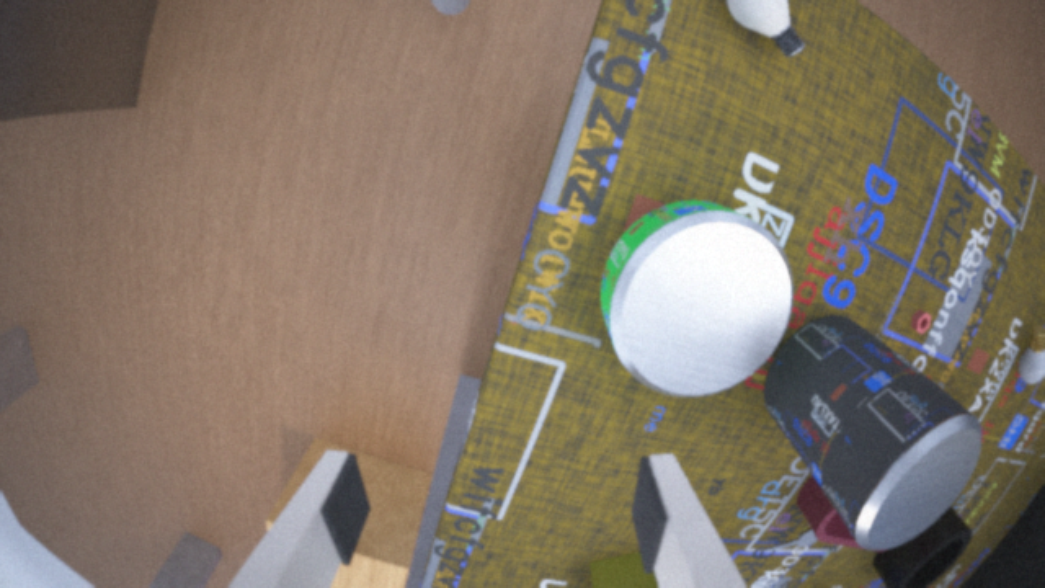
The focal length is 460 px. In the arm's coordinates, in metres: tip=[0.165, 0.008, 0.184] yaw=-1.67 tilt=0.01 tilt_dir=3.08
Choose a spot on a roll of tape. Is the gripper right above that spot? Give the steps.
Roll of tape: at (921, 549)
Going straight down, the gripper lands at: (511, 329)
Offset right in the image: about 0.360 m
Offset up in the image: about -0.215 m
Image right, in the arm's axes = (cos(yaw), sin(yaw)) = (cos(-1.67), sin(-1.67)) = (-0.099, -0.995)
Image up, in the arm's axes = (-sin(yaw), cos(yaw)) = (0.995, -0.099)
Move = offset right * image right + offset up * image up = 0.360 * (-0.099, -0.995) + (-0.215) * (0.995, -0.099) = (-0.250, -0.337) m
New position = tip + move = (0.165, 0.008) + (-0.250, -0.337) = (-0.085, -0.329) m
Length of the move = sqrt((-0.250)^2 + (-0.337)^2) = 0.420 m
Lined up (within 0.02 m)? 0.420 >= 0.02, so no
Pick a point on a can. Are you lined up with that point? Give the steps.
Can: at (696, 298)
Going straight down, the gripper lands at: (511, 329)
Offset right in the image: about 0.077 m
Offset up in the image: about 0.028 m
Image right, in the arm's axes = (cos(yaw), sin(yaw)) = (cos(-1.67), sin(-1.67)) = (-0.099, -0.995)
Image up, in the arm's axes = (-sin(yaw), cos(yaw)) = (0.995, -0.099)
Move = offset right * image right + offset up * image up = 0.077 * (-0.099, -0.995) + 0.028 * (0.995, -0.099) = (0.020, -0.079) m
New position = tip + move = (0.165, 0.008) + (0.020, -0.079) = (0.185, -0.071) m
Length of the move = sqrt(0.020^2 + (-0.079)^2) = 0.081 m
Lined up (within 0.02 m)? 0.081 >= 0.02, so no
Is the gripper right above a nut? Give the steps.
Nut: at (920, 320)
Going straight down, the gripper lands at: (511, 329)
Offset right in the image: about 0.252 m
Offset up in the image: about 0.000 m
Image right, in the arm's axes = (cos(yaw), sin(yaw)) = (cos(-1.67), sin(-1.67)) = (-0.099, -0.995)
Image up, in the arm's axes = (-sin(yaw), cos(yaw)) = (0.995, -0.099)
Move = offset right * image right + offset up * image up = 0.252 * (-0.099, -0.995) + 0.000 * (0.995, -0.099) = (-0.025, -0.251) m
New position = tip + move = (0.165, 0.008) + (-0.025, -0.251) = (0.140, -0.243) m
Length of the move = sqrt((-0.025)^2 + (-0.251)^2) = 0.252 m
Lined up (within 0.02 m)? 0.252 >= 0.02, so no
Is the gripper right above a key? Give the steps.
Key: at (802, 541)
Going straight down, the gripper lands at: (511, 329)
Offset right in the image: about 0.225 m
Offset up in the image: about -0.193 m
Image right, in the arm's axes = (cos(yaw), sin(yaw)) = (cos(-1.67), sin(-1.67)) = (-0.099, -0.995)
Image up, in the arm's axes = (-sin(yaw), cos(yaw)) = (0.995, -0.099)
Move = offset right * image right + offset up * image up = 0.225 * (-0.099, -0.995) + (-0.193) * (0.995, -0.099) = (-0.214, -0.205) m
New position = tip + move = (0.165, 0.008) + (-0.214, -0.205) = (-0.049, -0.197) m
Length of the move = sqrt((-0.214)^2 + (-0.205)^2) = 0.296 m
Lined up (within 0.02 m)? 0.296 >= 0.02, so no
